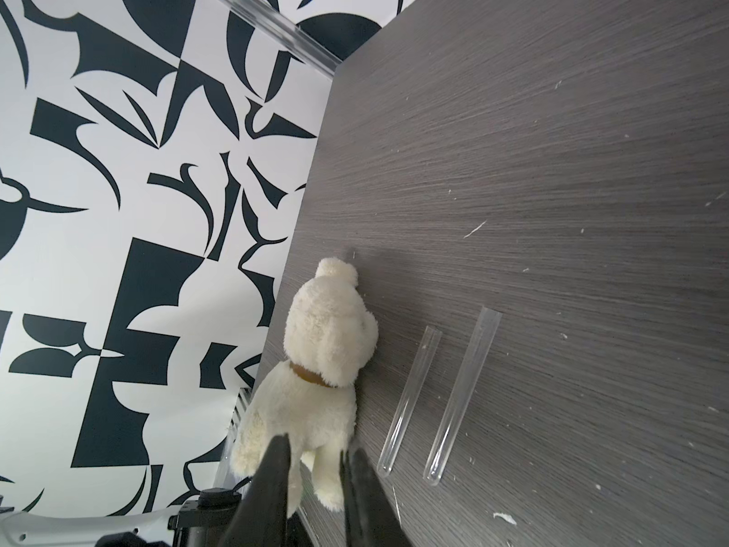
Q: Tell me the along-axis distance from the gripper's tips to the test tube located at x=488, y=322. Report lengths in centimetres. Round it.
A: 16
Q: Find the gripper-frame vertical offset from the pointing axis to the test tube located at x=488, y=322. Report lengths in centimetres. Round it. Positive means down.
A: 6
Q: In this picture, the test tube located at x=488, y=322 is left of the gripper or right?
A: right
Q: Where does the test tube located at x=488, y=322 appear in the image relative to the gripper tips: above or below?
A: above
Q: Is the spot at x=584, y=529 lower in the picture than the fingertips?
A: yes
